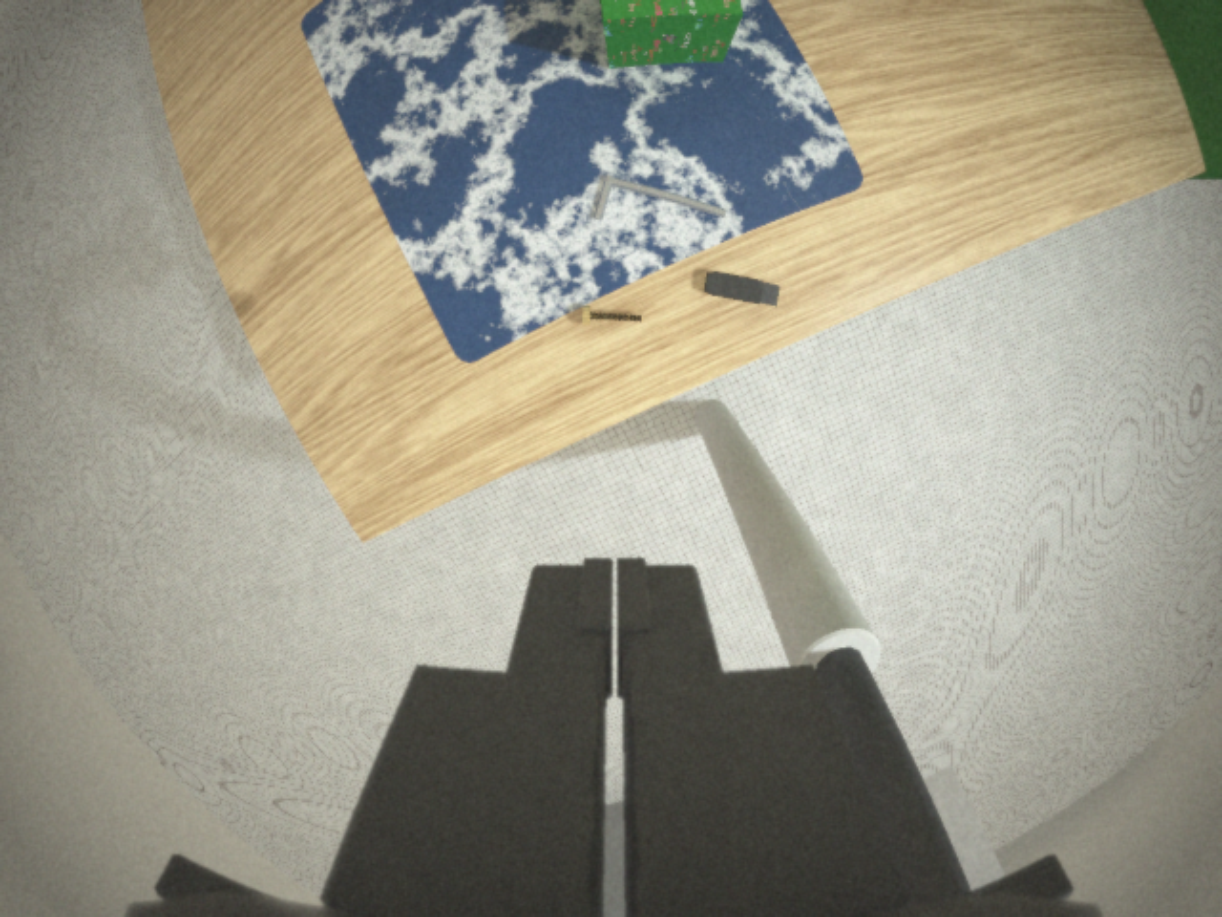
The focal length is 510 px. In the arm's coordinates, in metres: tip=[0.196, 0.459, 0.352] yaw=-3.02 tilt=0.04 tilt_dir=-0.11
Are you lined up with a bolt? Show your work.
Bolt: pixel (606, 316)
Going straight down, the gripper lands at: (629, 358)
Gap right in the image: about -0.016 m
Gap up in the image: about 0.031 m
Image right, in the arm's axes = (cos(yaw), sin(yaw)) = (cos(-3.02), sin(-3.02)) = (-0.993, -0.121)
Image up, in the arm's axes = (-sin(yaw), cos(yaw)) = (0.121, -0.993)
Move = gap right * image right + gap up * image up = -0.016 * (-0.993, -0.121) + 0.031 * (0.121, -0.993) = (0.020, -0.029) m
Target = tip + move = (0.196, 0.459) + (0.020, -0.029) = (0.216, 0.430) m
Distance to move = sqrt(0.020^2 + (-0.029)^2) = 0.035 m
Lined up (within 0.02 m)? 0.035 >= 0.02, so no
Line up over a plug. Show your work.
Plug: pixel (741, 289)
Going straight down, the gripper lands at: (629, 358)
Gap right in the image: about 0.078 m
Gap up in the image: about 0.052 m
Image right, in the arm's axes = (cos(yaw), sin(yaw)) = (cos(-3.02), sin(-3.02)) = (-0.993, -0.121)
Image up, in the arm's axes = (-sin(yaw), cos(yaw)) = (0.121, -0.993)
Move = gap right * image right + gap up * image up = 0.078 * (-0.993, -0.121) + 0.052 * (0.121, -0.993) = (-0.071, -0.061) m
Target = tip + move = (0.196, 0.459) + (-0.071, -0.061) = (0.125, 0.398) m
Distance to move = sqrt((-0.071)^2 + (-0.061)^2) = 0.094 m
Lined up to begin with (within 0.02 m)? 0.094 >= 0.02, so no
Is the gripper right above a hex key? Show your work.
Hex key: pixel (650, 191)
Going straight down, the gripper lands at: (629, 358)
Gap right in the image: about 0.015 m
Gap up in the image: about 0.119 m
Image right, in the arm's axes = (cos(yaw), sin(yaw)) = (cos(-3.02), sin(-3.02)) = (-0.993, -0.121)
Image up, in the arm's axes = (-sin(yaw), cos(yaw)) = (0.121, -0.993)
Move = gap right * image right + gap up * image up = 0.015 * (-0.993, -0.121) + 0.119 * (0.121, -0.993) = (0.000, -0.120) m
Target = tip + move = (0.196, 0.459) + (0.000, -0.120) = (0.196, 0.339) m
Distance to move = sqrt(0.000^2 + (-0.120)^2) = 0.120 m
Lined up (within 0.02 m)? 0.120 >= 0.02, so no
